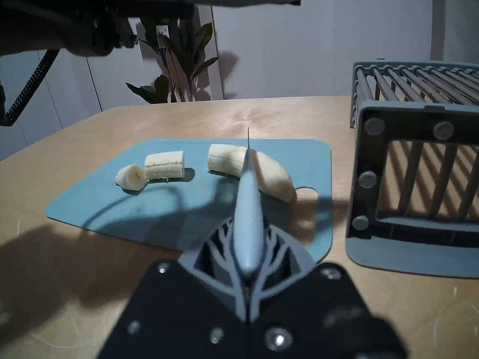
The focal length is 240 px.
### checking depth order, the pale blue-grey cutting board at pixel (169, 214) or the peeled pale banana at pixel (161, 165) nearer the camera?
The pale blue-grey cutting board is in front.

